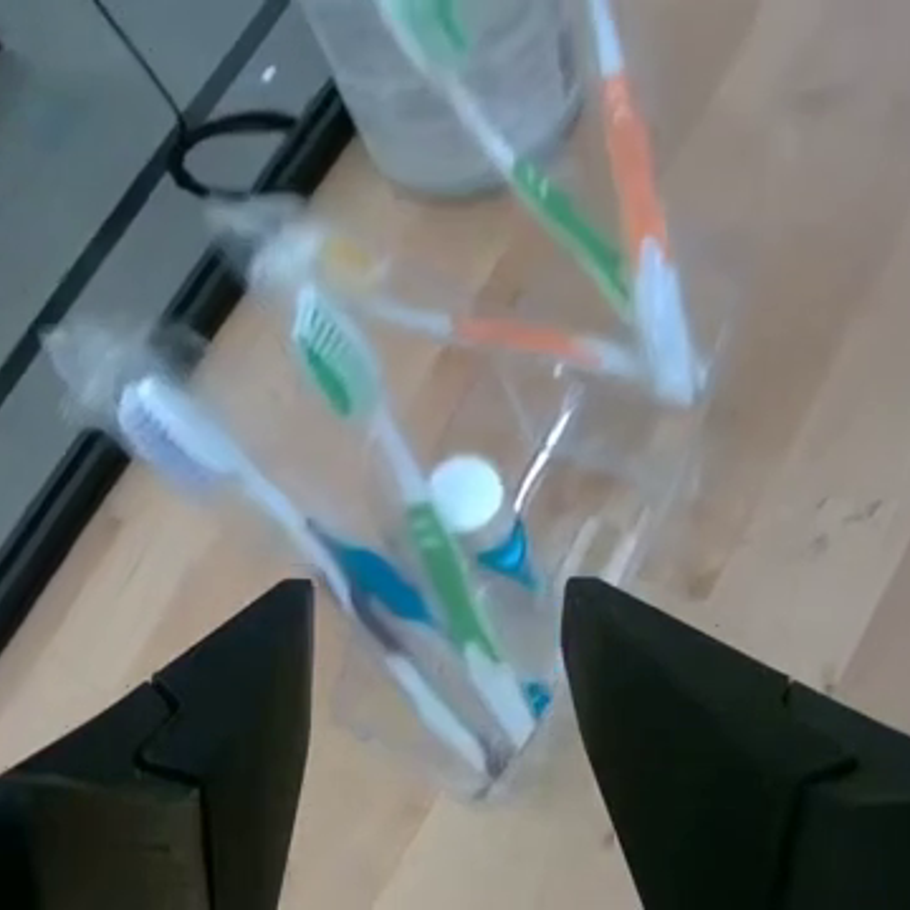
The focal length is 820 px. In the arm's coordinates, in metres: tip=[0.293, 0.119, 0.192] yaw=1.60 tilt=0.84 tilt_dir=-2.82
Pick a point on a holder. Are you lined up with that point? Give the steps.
Holder: at (554, 542)
Spot straight below the gripper: (568, 753)
Gap right in the picture ≈ 0.003 m
Gap up in the picture ≈ 0.076 m
Picture right, in the arm's axes = (cos(yaw), sin(yaw)) = (cos(1.60), sin(1.60)) = (-0.029, 1.000)
Picture up, in the arm's axes = (-sin(yaw), cos(yaw)) = (-1.000, -0.029)
Move = gap right × picture right + gap up × picture up = 0.003 × (-0.029, 1.000) + 0.076 × (-1.000, -0.029) = (-0.076, 0.001) m
Target = tip + move = (0.293, 0.119) + (-0.076, 0.001) = (0.217, 0.120) m
Distance to move = √((-0.076)² + 0.001²) = 0.076 m
Lined up (within 0.02 m)? 0.076 ≥ 0.02, so no
